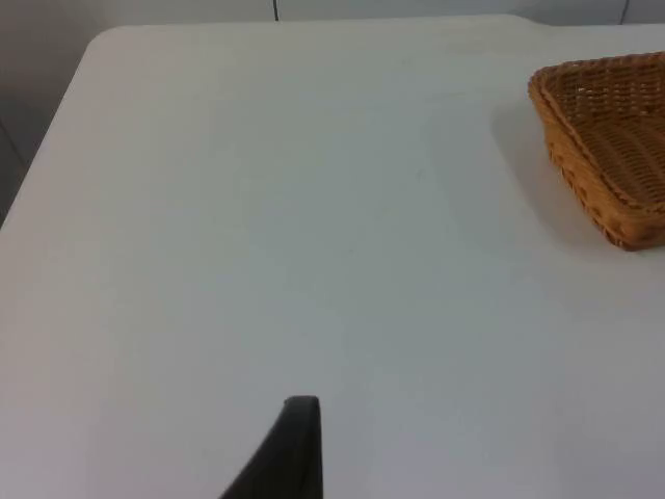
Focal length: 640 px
Point (183, 102) vs point (447, 342), which is nearer the lens?

Point (447, 342) sits closer.

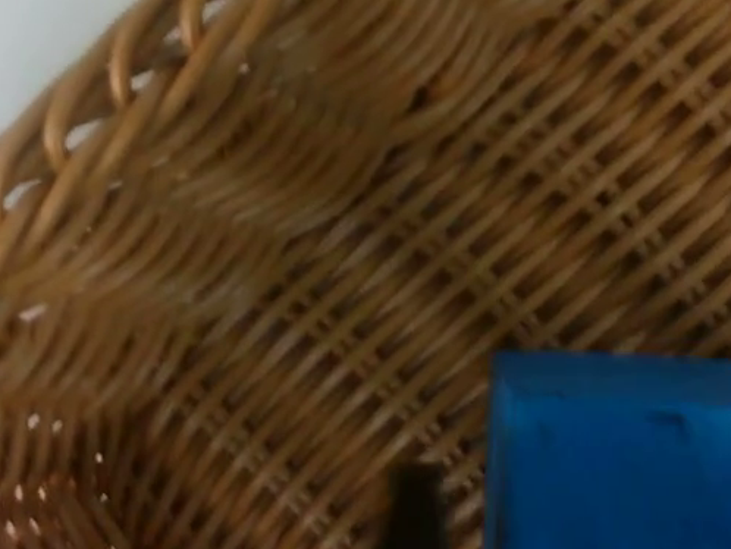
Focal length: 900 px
Point (109, 87) vs point (292, 313), which is nearer the lens?

Point (109, 87) sits closer.

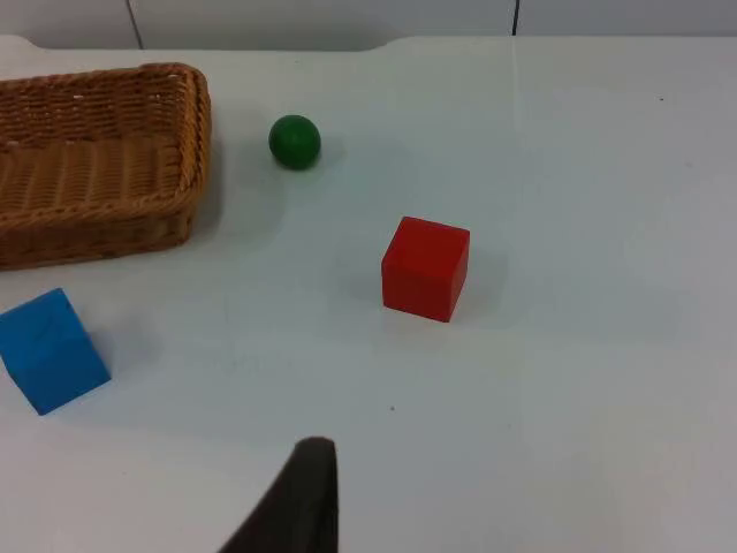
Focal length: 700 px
Point (204, 512) vs point (670, 20), which is nearer the lens?

Point (204, 512) sits closer.

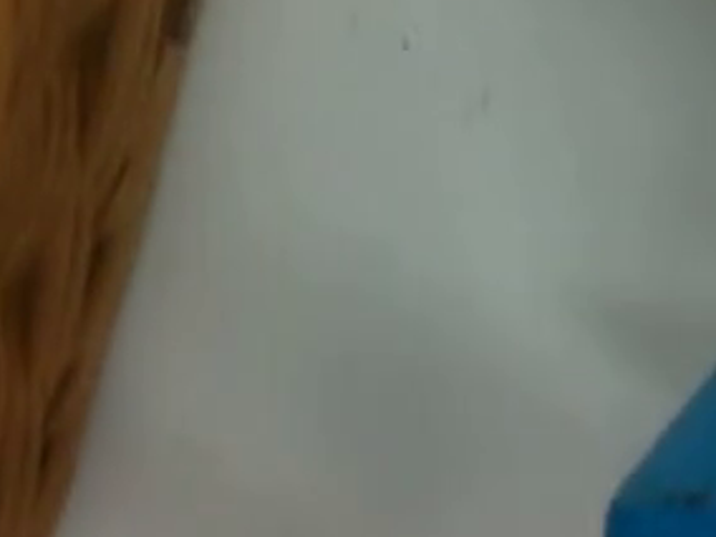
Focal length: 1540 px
Point (664, 195) vs point (119, 533), which is nearer the lens?

Point (664, 195) sits closer.

